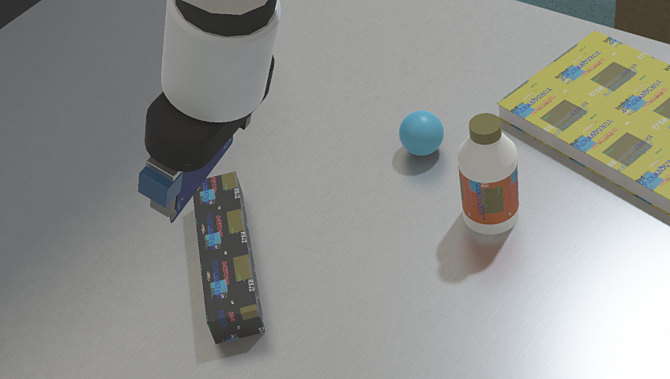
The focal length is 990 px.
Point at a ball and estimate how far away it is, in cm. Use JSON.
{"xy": [421, 133], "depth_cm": 104.8}
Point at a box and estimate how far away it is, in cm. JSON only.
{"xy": [227, 260], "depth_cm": 97.1}
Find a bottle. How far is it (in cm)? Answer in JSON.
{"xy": [488, 177], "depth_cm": 93.0}
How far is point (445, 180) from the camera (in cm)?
105.1
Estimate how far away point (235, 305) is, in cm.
92.9
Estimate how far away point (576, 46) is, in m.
1.138
